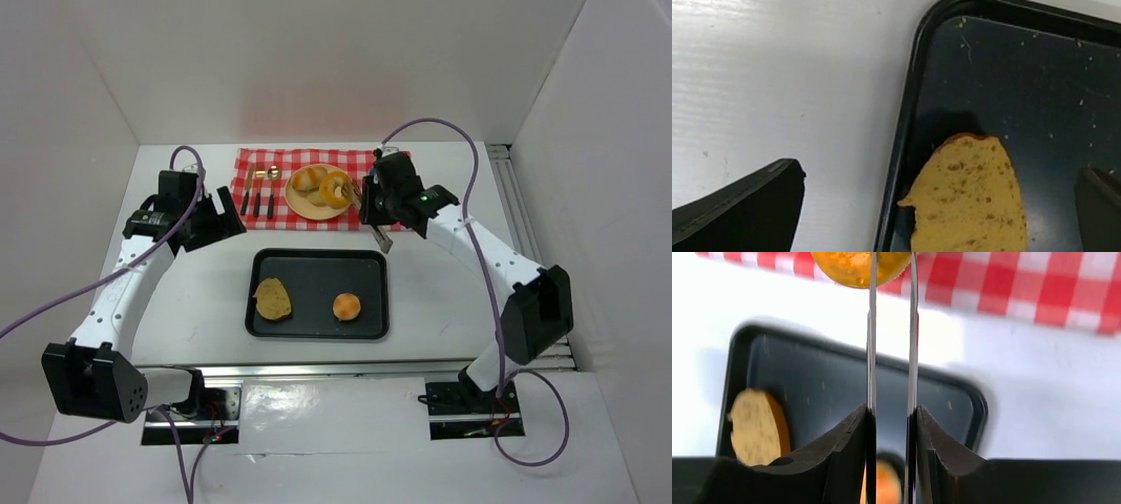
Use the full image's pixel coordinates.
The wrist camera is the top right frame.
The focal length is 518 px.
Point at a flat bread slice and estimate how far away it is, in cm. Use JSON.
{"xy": [968, 230], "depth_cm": 34.1}
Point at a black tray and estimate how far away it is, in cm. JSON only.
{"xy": [930, 31], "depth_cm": 31.4}
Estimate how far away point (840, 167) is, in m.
0.33
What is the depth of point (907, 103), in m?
0.31
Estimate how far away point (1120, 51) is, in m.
0.37
